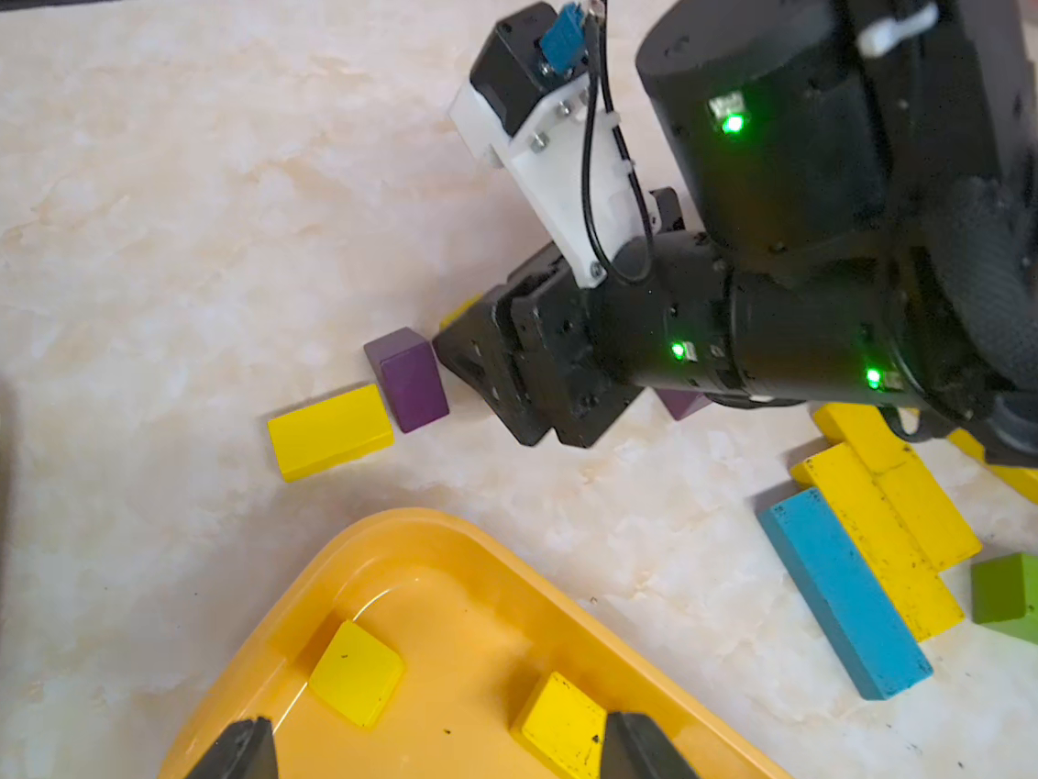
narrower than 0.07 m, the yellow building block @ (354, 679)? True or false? True.
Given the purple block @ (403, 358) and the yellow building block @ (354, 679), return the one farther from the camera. The purple block is more distant.
